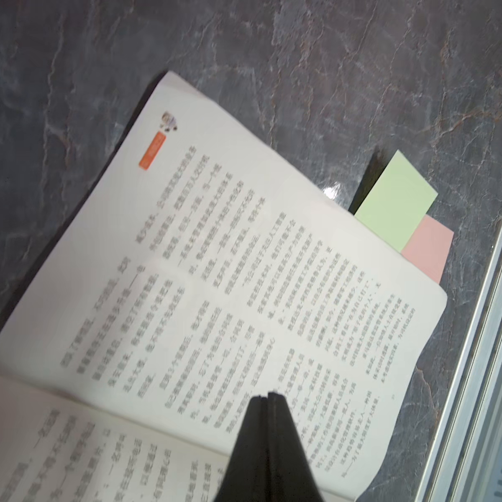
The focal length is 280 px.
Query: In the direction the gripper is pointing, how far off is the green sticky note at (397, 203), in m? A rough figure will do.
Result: 0.14 m.
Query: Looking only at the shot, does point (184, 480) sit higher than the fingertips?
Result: No.
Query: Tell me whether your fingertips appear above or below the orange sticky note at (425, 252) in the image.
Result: Below.
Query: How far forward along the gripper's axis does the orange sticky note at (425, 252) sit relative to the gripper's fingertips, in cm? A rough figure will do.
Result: 15 cm.
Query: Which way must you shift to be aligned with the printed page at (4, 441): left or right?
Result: Left.
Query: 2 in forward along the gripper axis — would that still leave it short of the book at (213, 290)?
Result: Yes.
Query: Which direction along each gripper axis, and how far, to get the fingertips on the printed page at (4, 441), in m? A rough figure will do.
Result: 0.12 m left / 0.04 m down / 0.01 m forward.
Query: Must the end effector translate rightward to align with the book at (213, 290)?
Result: No.
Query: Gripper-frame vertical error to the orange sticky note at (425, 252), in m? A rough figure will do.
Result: 0.02 m down.
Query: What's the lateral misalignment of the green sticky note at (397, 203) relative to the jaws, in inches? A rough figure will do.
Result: 4 in right.
